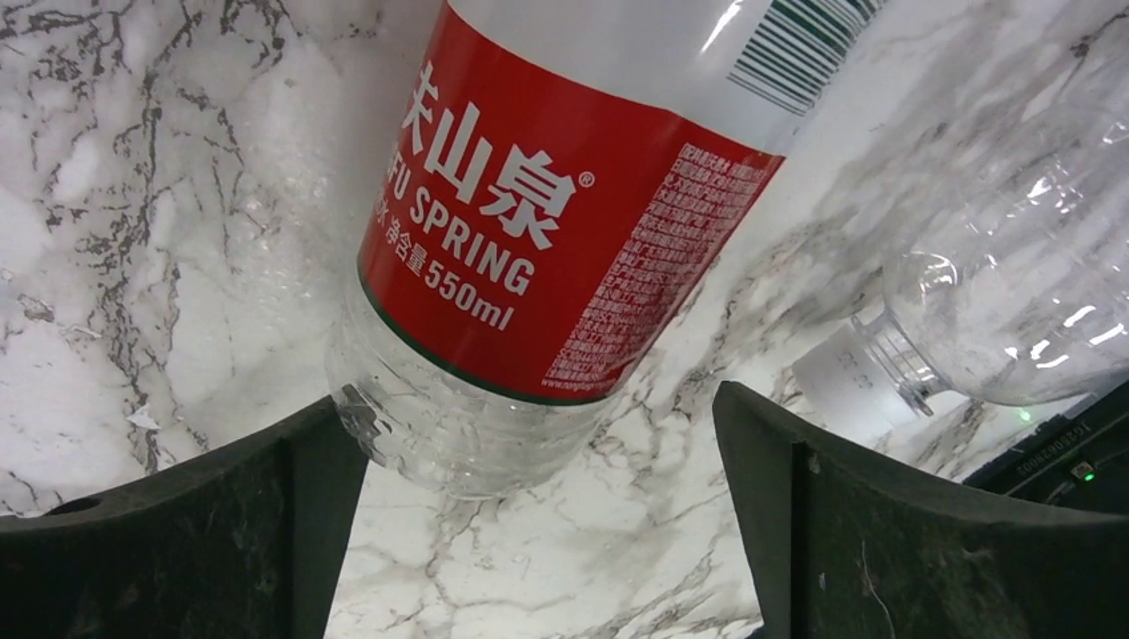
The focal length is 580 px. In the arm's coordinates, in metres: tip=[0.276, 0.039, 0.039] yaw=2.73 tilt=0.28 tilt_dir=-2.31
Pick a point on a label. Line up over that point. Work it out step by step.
Label: at (566, 200)
Where the gripper would land: (535, 328)
Error right in the image ≈ 0.002 m
Error up in the image ≈ 0.068 m
Image right, in the arm's axes = (cos(yaw), sin(yaw)) = (cos(2.73), sin(2.73)) = (-0.916, 0.400)
Image up, in the arm's axes = (-sin(yaw), cos(yaw)) = (-0.400, -0.916)
Move = error right * image right + error up * image up = 0.002 * (-0.916, 0.400) + 0.068 * (-0.400, -0.916) = (-0.029, -0.061) m
Goal = tip + move = (0.276, 0.039) + (-0.029, -0.061) = (0.247, -0.022) m
Distance to move = sqrt((-0.029)^2 + (-0.061)^2) = 0.068 m
Lined up before the move (within 0.02 m)? 0.068 >= 0.02, so no
